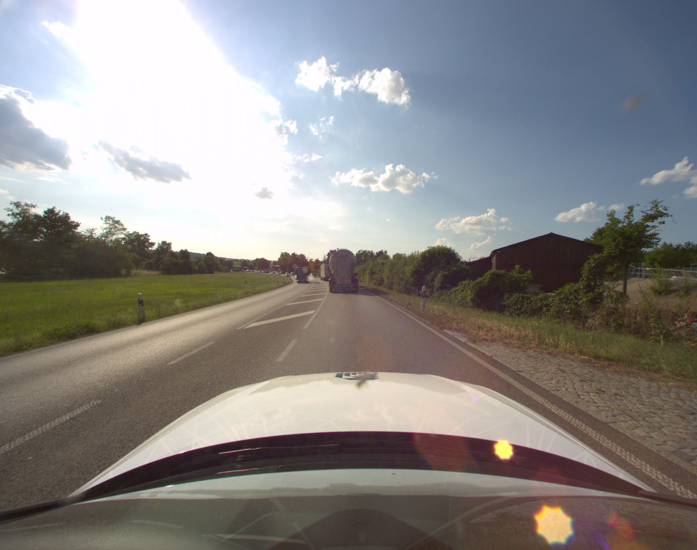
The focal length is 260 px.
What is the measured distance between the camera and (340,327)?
7.58 metres

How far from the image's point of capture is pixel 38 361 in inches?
195

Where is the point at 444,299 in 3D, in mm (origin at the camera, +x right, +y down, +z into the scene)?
(5137, 1448, 14627)

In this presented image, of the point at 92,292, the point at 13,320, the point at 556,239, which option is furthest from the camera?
the point at 556,239

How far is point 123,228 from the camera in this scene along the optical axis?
2354 inches

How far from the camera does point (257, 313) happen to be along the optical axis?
34.9 feet

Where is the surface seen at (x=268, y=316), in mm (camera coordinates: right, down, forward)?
(-3273, 1622, 10038)

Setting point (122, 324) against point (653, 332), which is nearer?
point (653, 332)

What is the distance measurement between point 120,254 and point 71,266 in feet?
40.8

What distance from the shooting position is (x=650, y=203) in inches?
271

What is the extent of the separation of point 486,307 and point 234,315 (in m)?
10.6

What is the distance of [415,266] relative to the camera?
59.5 ft

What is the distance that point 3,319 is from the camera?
10.6 meters

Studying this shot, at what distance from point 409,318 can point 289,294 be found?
14.6m

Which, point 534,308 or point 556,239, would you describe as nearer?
point 534,308

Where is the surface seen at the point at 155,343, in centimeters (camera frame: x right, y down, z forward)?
(-458, 161, 602)

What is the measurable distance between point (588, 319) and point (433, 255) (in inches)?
402

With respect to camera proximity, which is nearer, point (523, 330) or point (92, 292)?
point (523, 330)

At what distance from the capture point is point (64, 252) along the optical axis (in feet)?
163

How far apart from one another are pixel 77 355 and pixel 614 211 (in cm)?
1306

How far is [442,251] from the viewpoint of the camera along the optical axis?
59.1ft

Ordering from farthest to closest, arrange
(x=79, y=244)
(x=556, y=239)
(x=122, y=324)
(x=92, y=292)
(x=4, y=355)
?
(x=79, y=244) > (x=556, y=239) > (x=92, y=292) > (x=122, y=324) > (x=4, y=355)

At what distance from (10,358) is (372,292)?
19.3 m
